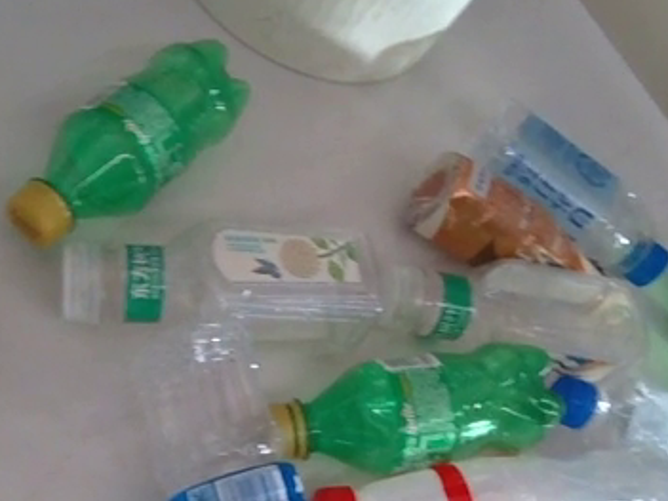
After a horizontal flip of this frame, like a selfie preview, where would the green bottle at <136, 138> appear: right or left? Right.
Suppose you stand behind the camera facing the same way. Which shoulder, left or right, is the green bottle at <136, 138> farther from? Right.
